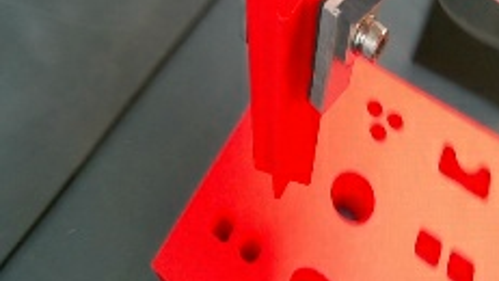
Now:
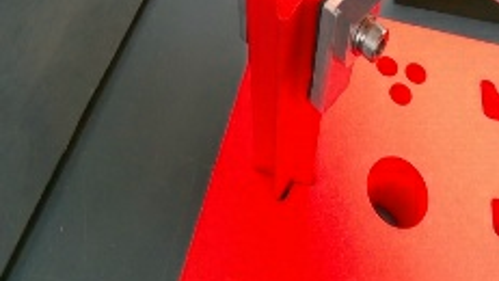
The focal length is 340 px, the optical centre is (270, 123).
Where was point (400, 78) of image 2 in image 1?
[381, 120]
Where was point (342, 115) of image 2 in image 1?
[329, 132]
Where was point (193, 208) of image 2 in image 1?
hidden
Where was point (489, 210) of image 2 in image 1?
[415, 234]
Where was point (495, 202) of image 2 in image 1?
[423, 230]
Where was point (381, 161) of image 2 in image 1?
[348, 173]
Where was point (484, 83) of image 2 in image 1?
[447, 145]
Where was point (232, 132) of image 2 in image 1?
[250, 117]
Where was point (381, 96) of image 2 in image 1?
[362, 128]
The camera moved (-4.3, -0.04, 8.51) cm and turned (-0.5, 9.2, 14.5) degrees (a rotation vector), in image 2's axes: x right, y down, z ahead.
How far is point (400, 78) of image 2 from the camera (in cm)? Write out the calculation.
Same point in image 1: (381, 120)
Lens distortion: small, but non-square pixels can throw off triangulation
Depth by eye ≈ 23.6 cm
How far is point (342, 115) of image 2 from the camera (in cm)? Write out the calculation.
Same point in image 1: (329, 132)
Lens distortion: small
Corrected for the turn = (329, 132) rotated by (0.5, -9.2, -14.5) degrees = (274, 121)
Disparity in x = 274 − 342 = -68 px
Pixels from centre = 274 − 270 = 4 px
Depth = (focal length × move right − pixels from centre × move ahead) ÷ disparity = (340 × (-4.3) − 4 × 8.51) ÷ (-68) = (-1462 − 34.04) ÷ (-68) = -1496.04 ÷ (-68) = 22.0 cm
